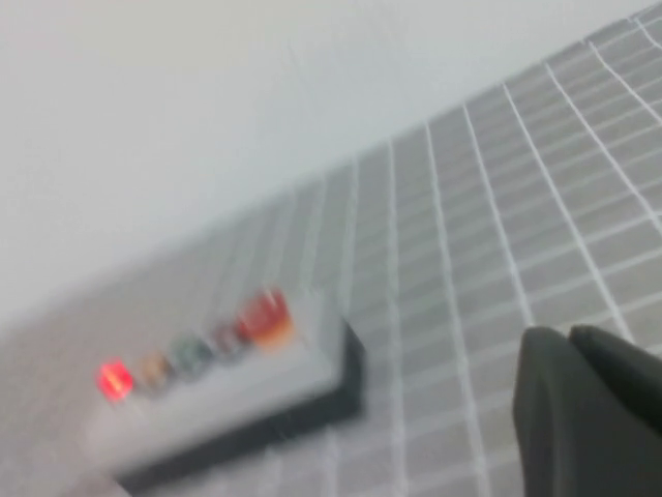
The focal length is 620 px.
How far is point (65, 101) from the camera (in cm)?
77.1
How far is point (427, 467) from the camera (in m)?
0.351
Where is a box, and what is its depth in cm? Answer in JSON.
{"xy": [239, 405], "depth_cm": 40.4}
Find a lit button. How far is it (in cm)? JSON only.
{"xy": [115, 380], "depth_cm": 45.1}
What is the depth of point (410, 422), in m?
0.384
